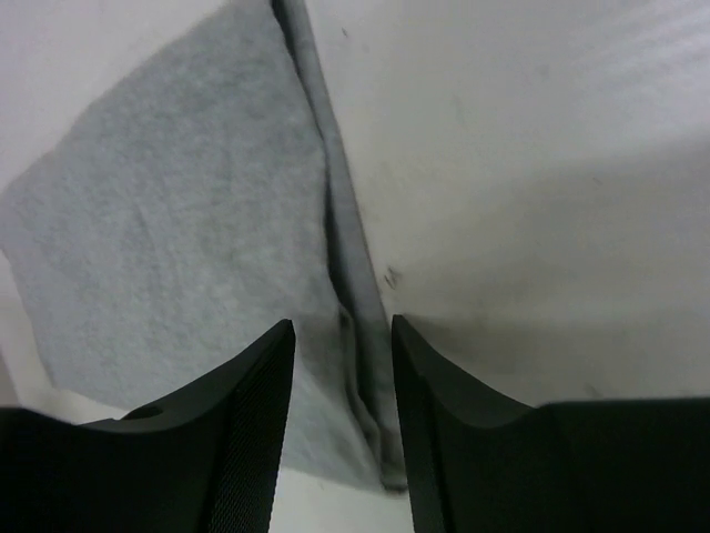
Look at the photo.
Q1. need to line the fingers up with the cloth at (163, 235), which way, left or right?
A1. Left.

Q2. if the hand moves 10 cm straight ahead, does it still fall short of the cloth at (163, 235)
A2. Nope.

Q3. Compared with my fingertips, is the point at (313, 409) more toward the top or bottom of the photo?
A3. Bottom.

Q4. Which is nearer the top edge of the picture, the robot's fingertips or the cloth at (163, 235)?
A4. The cloth at (163, 235).

